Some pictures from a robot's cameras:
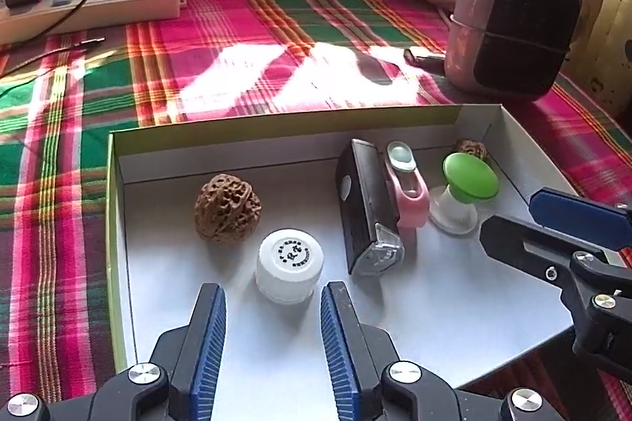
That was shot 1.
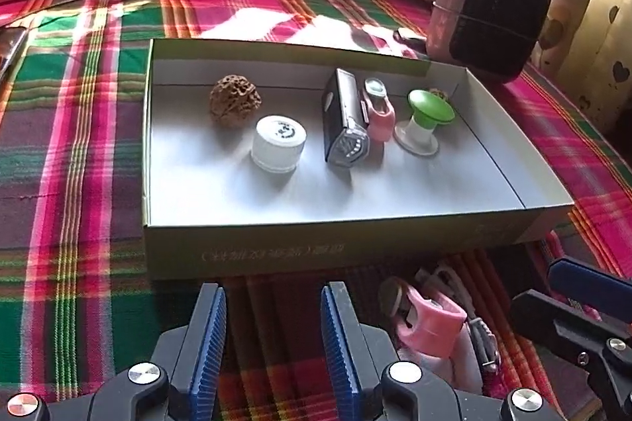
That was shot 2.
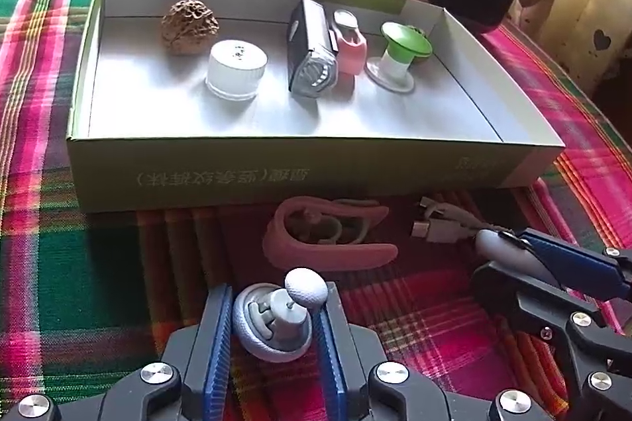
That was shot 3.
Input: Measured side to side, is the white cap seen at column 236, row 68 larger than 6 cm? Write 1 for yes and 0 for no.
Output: 0
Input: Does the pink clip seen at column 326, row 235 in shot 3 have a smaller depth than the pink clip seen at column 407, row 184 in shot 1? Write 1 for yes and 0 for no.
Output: 1
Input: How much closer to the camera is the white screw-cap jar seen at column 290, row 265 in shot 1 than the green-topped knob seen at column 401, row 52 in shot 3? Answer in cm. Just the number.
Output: 5.7
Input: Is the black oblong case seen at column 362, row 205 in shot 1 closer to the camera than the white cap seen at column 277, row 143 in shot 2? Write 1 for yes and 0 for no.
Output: 1
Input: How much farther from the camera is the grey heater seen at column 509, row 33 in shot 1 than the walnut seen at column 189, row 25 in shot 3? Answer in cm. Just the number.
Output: 7.4
